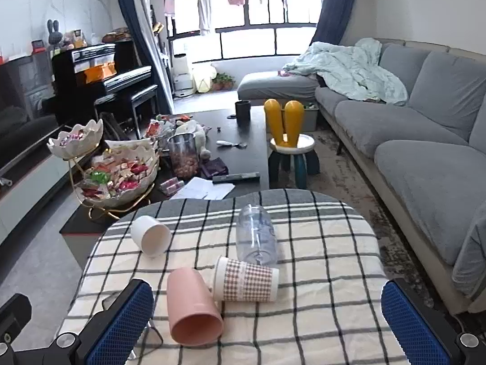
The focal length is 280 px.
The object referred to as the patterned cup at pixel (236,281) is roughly 9.2 centimeters long.
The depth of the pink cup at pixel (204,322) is 35.7 centimeters.
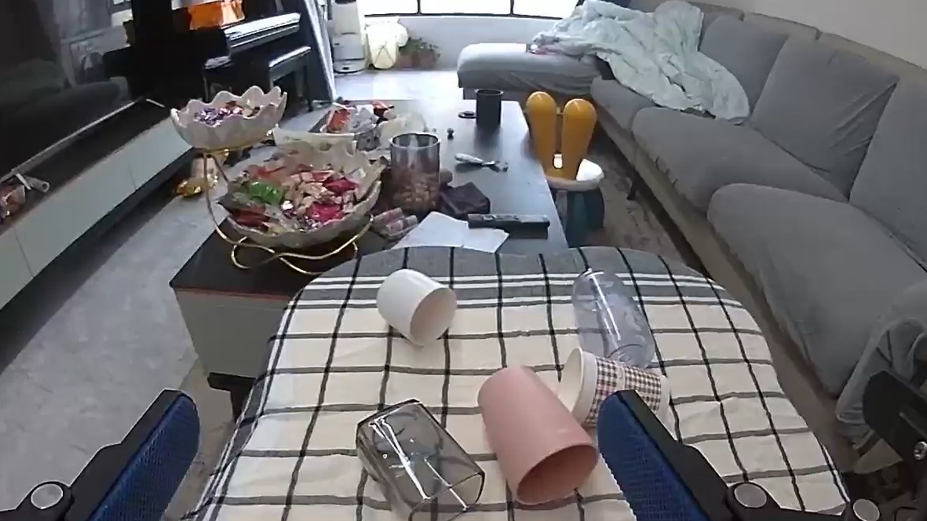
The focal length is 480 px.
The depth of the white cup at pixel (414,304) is 47.7 centimeters.
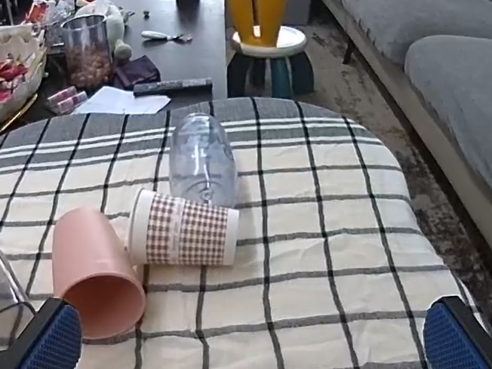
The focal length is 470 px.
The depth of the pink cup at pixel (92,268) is 33.0 centimeters.
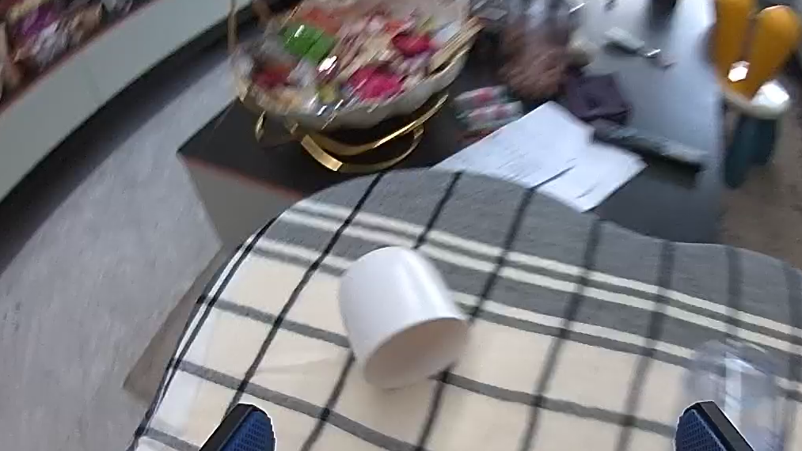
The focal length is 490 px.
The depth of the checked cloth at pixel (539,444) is 27.7 centimeters.
